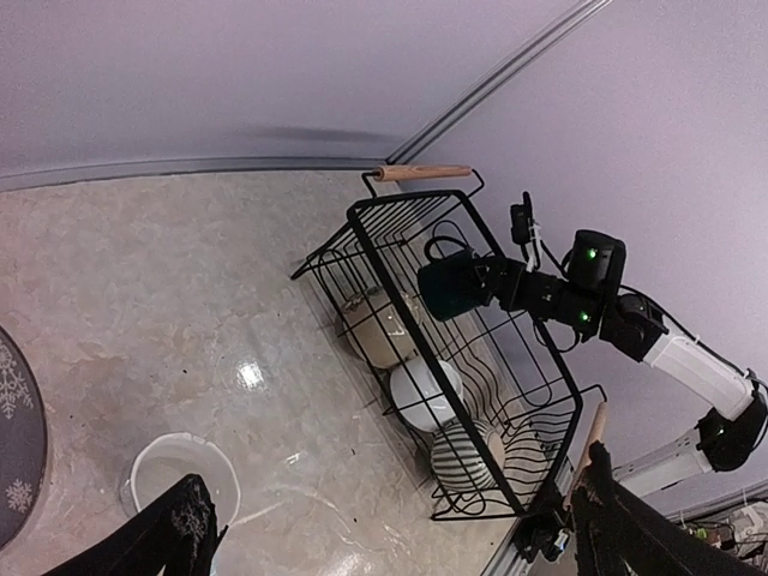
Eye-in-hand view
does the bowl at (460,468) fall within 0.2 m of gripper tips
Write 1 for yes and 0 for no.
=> 0
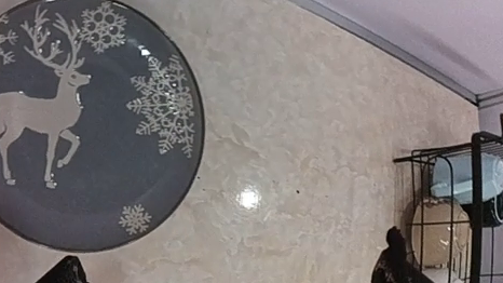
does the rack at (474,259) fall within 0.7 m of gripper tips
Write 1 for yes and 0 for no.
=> 1
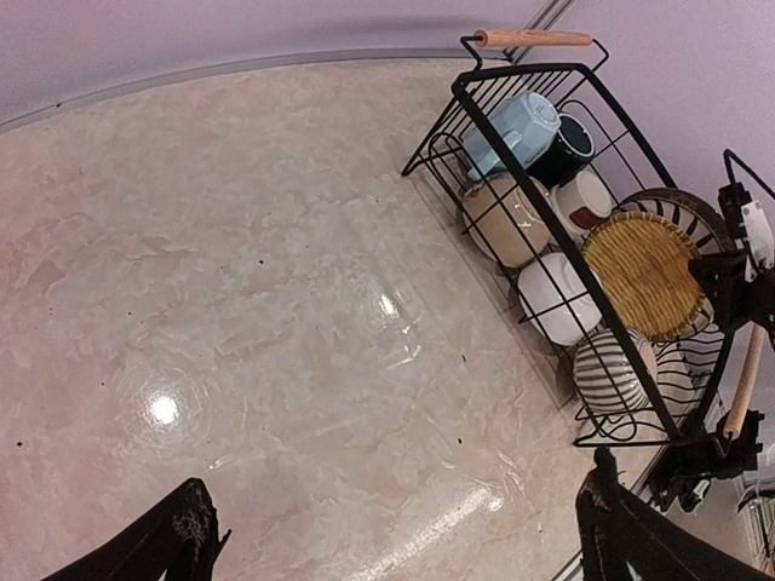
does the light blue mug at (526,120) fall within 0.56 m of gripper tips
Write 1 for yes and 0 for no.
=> 1
